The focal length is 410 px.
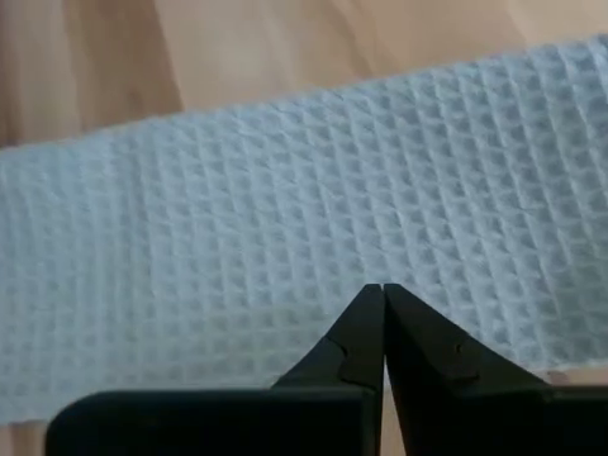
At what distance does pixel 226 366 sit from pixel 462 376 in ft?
0.312

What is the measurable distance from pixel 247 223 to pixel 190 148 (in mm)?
40

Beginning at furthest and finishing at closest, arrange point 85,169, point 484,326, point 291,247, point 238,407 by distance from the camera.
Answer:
point 85,169 > point 291,247 > point 484,326 > point 238,407

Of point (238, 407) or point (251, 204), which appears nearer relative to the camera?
point (238, 407)

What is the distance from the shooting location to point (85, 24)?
0.659 feet

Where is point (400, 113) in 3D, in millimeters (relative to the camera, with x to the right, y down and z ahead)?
(35, -41, 146)

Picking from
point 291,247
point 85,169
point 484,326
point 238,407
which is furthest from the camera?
point 85,169

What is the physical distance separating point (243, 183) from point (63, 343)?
0.272 feet

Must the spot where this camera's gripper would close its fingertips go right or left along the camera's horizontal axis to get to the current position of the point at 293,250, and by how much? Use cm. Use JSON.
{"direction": "left", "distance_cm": 2.7}

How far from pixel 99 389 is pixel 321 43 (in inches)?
5.87

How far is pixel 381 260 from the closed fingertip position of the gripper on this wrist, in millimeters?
29

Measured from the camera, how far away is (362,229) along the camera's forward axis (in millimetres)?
139

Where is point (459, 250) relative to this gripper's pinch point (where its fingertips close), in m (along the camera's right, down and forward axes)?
(0.027, -0.013, 0.021)

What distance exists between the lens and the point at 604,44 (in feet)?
0.438

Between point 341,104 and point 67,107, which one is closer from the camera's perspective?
point 341,104

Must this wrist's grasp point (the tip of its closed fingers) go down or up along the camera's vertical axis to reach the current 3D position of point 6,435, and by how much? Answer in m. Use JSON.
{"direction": "down", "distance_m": 0.050}

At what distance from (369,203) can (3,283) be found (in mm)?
136

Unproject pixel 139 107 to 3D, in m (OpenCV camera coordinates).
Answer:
(-0.067, -0.050, 0.179)

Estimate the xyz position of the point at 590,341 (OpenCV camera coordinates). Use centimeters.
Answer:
(8.5, 3.4, 11.3)

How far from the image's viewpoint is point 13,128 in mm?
192

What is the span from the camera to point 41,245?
16.4cm

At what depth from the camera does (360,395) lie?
0.035 metres

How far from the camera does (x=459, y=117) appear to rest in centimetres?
13.9

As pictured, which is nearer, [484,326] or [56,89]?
[484,326]

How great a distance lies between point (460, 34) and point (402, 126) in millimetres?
47

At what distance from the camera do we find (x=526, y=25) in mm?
149

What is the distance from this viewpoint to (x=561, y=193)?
125 mm
